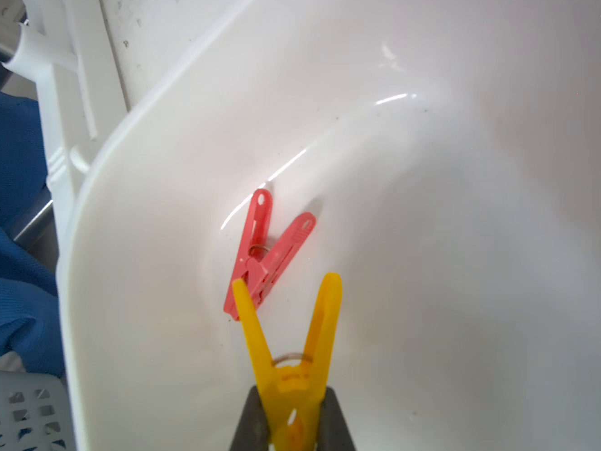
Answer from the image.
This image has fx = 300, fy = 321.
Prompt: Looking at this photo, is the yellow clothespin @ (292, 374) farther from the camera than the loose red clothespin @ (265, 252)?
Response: nope

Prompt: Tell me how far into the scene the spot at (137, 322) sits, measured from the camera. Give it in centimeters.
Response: 11.8 cm

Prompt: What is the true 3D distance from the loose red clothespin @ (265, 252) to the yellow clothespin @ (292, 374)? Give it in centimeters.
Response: 6.2 cm

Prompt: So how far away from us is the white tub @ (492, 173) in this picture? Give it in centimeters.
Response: 10.7 cm

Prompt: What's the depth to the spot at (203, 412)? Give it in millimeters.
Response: 122 mm

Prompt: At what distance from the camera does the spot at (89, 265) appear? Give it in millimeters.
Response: 110 mm

